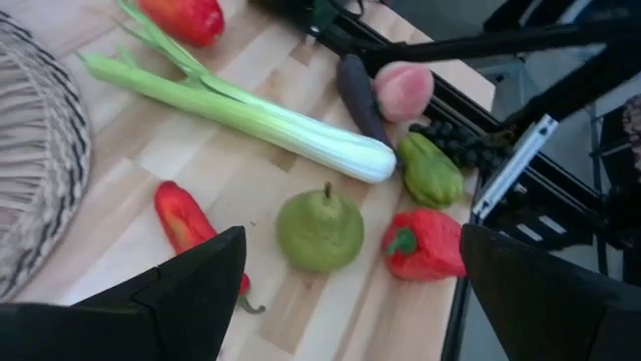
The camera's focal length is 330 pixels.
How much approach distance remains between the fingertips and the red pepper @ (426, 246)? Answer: 17.0 cm.
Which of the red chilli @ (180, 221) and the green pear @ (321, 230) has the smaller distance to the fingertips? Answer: The green pear.
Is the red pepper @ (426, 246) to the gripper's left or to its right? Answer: Right.
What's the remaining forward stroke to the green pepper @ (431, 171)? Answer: 25.4 cm.
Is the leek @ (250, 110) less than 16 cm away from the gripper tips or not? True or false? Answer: False.
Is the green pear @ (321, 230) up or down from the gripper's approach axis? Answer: Down.
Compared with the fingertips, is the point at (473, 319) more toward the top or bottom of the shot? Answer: Bottom.
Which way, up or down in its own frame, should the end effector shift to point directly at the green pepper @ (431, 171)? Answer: Down.
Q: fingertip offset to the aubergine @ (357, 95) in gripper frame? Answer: 3.0 cm right / 2.0 cm up / 32.5 cm forward.
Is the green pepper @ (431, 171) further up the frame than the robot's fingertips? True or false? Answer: True.
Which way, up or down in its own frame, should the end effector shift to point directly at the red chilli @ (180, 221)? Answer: Down.
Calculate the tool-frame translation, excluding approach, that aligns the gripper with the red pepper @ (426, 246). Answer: 8.6 cm right / 10.4 cm down.
